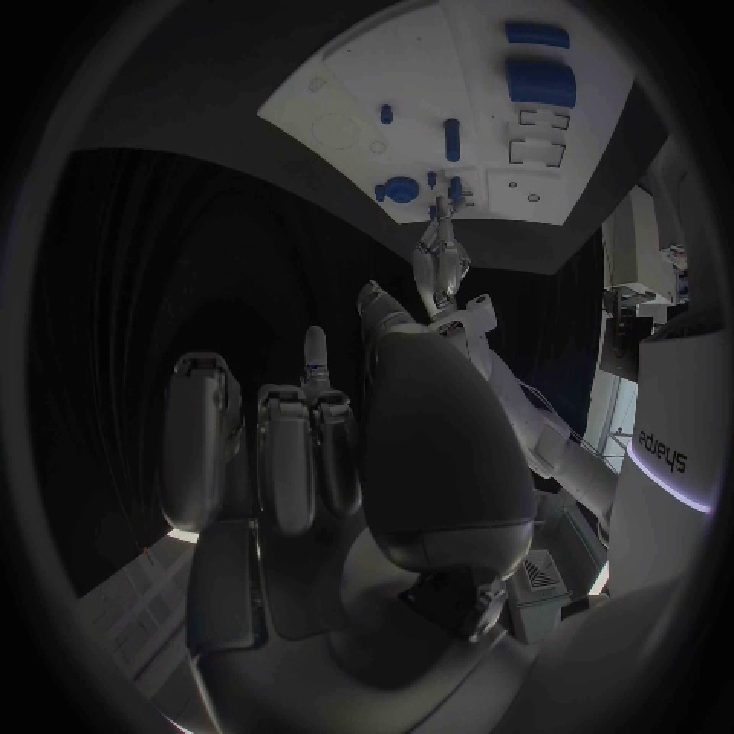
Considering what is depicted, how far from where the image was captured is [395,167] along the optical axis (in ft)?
0.873

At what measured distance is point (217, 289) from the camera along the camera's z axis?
554mm

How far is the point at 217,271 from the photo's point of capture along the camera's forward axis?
0.547m

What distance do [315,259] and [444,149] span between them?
0.603 meters

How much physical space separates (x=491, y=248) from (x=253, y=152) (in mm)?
620

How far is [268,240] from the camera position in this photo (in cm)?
64.9

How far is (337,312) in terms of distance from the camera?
2.573ft

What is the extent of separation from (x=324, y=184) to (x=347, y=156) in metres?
0.097

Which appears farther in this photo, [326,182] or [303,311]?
[303,311]

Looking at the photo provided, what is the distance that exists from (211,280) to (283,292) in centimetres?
26.1

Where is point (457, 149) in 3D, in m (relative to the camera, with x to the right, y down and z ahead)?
(0.099, -0.180, 0.155)

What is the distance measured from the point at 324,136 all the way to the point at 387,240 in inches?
16.68

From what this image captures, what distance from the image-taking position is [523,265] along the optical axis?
54.3cm

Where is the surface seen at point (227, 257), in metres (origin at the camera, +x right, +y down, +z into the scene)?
(-0.448, -0.286, 0.559)

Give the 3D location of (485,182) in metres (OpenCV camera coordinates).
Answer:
(0.199, -0.236, 0.247)

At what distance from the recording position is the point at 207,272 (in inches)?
20.29

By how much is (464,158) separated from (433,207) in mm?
153

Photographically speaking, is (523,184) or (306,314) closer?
(523,184)

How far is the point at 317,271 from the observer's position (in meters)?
0.745

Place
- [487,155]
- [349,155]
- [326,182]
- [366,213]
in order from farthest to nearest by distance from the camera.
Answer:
[366,213] → [326,182] → [349,155] → [487,155]

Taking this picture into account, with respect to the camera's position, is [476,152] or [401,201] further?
[401,201]

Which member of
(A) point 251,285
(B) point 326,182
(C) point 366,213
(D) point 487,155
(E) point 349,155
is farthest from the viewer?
(A) point 251,285

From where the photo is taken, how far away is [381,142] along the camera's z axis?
0.217 metres
